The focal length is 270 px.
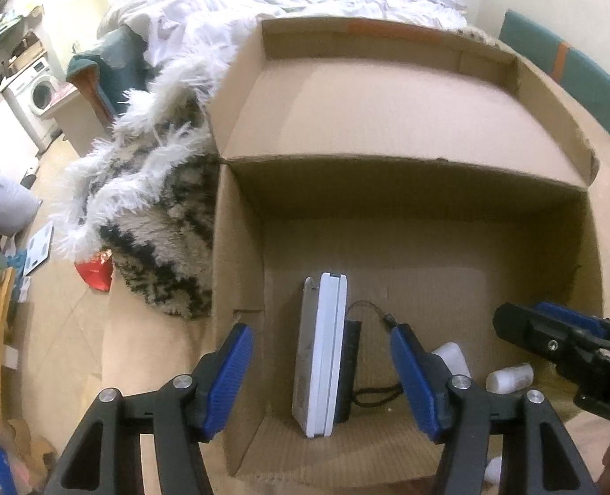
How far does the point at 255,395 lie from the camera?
0.17 metres

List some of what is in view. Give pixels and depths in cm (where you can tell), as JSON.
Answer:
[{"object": "red bag", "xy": [95, 270], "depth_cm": 70.5}, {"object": "teal cushion", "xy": [581, 83]}, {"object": "grey remote", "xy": [304, 343], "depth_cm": 19.2}, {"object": "small white cylinder", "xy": [508, 377], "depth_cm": 17.1}, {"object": "open cardboard box", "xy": [244, 263], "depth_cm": 17.4}, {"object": "shaggy black-and-white rug", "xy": [155, 202], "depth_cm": 20.5}]

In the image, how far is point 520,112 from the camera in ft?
0.58

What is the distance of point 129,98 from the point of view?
24.4 centimetres

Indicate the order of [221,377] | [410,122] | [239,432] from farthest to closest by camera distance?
[410,122] → [239,432] → [221,377]

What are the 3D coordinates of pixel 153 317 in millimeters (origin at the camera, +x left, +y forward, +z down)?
(156, 244, 70)

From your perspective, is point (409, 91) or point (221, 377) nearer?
point (221, 377)

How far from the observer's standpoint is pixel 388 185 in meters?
0.17

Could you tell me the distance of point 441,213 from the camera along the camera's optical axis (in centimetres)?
21.2

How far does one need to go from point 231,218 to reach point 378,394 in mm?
177

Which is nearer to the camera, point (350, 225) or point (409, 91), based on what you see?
point (409, 91)

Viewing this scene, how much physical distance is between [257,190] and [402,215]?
126 millimetres

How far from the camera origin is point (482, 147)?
0.14 metres

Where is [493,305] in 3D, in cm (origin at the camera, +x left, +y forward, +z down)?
(-17.7, 20.8, 5.4)

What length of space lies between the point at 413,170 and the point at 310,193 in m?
0.07

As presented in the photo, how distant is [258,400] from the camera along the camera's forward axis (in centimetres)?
18.0

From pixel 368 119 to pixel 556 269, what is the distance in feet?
0.70

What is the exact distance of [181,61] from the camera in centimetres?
17.0
